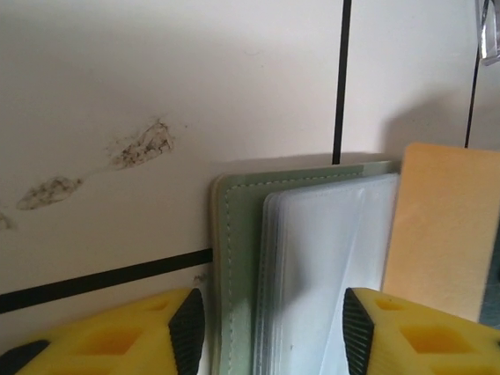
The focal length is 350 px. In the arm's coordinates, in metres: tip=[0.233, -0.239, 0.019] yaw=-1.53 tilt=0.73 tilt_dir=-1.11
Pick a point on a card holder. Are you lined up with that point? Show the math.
Card holder: pixel (241, 262)
Where the gripper would land if lowered straight down: (259, 294)
Offset right in the picture ≈ -0.004 m
Offset up in the picture ≈ 0.010 m
Picture right, in the arm's axes = (cos(yaw), sin(yaw)) = (cos(-1.53), sin(-1.53)) = (0.041, -0.999)
Picture up, in the arm's axes = (-sin(yaw), cos(yaw)) = (0.999, 0.041)
Move = offset right × picture right + offset up × picture up = -0.004 × (0.041, -0.999) + 0.010 × (0.999, 0.041) = (0.010, 0.004) m
Goal = tip + move = (0.233, -0.239) + (0.010, 0.004) = (0.243, -0.235) m
Length of the move = √(0.010² + 0.004²) = 0.011 m
Lined up (within 0.02 m)? 0.011 < 0.02, so yes
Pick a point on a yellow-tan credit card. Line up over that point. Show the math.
Yellow-tan credit card: pixel (452, 228)
Where the gripper would land if lowered straight down: (259, 294)
Offset right in the picture ≈ 0.070 m
Offset up in the picture ≈ 0.010 m
Picture right, in the arm's axes = (cos(yaw), sin(yaw)) = (cos(-1.53), sin(-1.53)) = (0.041, -0.999)
Picture up, in the arm's axes = (-sin(yaw), cos(yaw)) = (0.999, 0.041)
Move = offset right × picture right + offset up × picture up = 0.070 × (0.041, -0.999) + 0.010 × (0.999, 0.041) = (0.013, -0.070) m
Goal = tip + move = (0.233, -0.239) + (0.013, -0.070) = (0.246, -0.309) m
Length of the move = √(0.013² + (-0.070)²) = 0.071 m
Lined up already (within 0.02 m)? 0.071 ≥ 0.02, so no
